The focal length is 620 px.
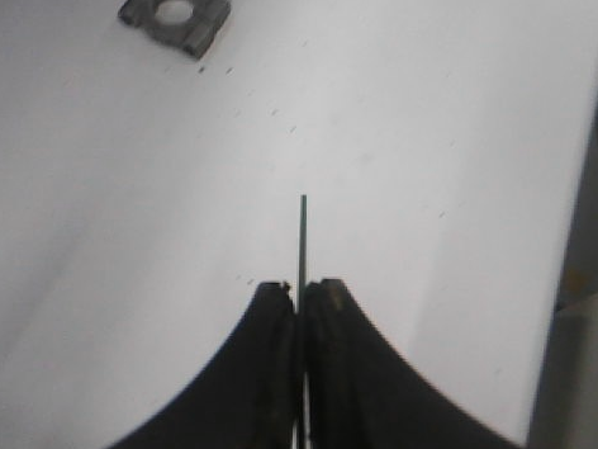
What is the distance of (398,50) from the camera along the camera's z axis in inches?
13.98

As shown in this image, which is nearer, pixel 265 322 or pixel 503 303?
pixel 265 322

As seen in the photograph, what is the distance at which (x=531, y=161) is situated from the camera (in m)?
0.334

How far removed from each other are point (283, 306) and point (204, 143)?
0.731 ft

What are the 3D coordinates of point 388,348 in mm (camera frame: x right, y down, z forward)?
(14, 19, 96)

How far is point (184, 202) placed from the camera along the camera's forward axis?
0.313m

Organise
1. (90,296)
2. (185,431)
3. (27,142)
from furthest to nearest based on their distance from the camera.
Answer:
(27,142)
(90,296)
(185,431)

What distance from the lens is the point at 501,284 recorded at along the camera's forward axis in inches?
12.14

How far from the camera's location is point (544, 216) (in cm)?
32.3

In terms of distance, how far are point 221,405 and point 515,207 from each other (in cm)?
27.5

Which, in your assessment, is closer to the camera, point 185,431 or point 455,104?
point 185,431

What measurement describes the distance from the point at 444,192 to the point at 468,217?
1.8 cm

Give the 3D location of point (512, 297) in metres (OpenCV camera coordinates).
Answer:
(0.104, 0.035, 0.306)

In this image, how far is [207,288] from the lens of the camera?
299mm

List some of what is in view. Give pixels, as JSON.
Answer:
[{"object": "board", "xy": [303, 237]}]

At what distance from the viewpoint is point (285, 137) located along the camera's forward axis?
0.330 metres

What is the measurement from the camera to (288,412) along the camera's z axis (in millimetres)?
98

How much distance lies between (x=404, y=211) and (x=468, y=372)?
0.082m
